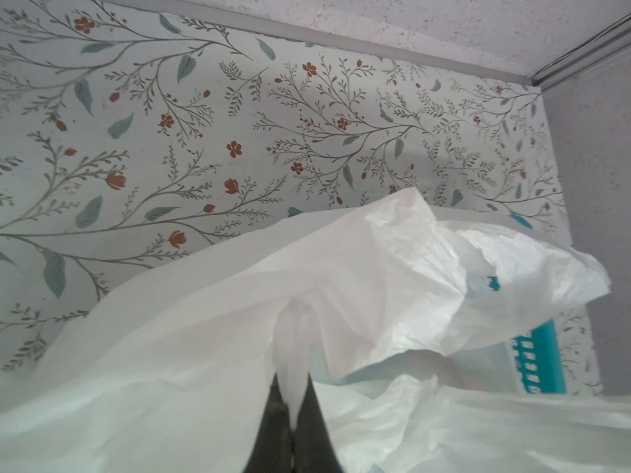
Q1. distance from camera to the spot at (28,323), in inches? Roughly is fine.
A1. 8 in, roughly.

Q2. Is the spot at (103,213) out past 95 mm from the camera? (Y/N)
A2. Y

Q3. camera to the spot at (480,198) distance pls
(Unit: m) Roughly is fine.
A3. Roughly 0.44 m.

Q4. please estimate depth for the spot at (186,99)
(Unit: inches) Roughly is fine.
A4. The spot at (186,99) sits about 11 in away.

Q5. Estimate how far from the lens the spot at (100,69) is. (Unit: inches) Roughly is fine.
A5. Approximately 9 in.

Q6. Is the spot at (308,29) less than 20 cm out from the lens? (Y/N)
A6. N

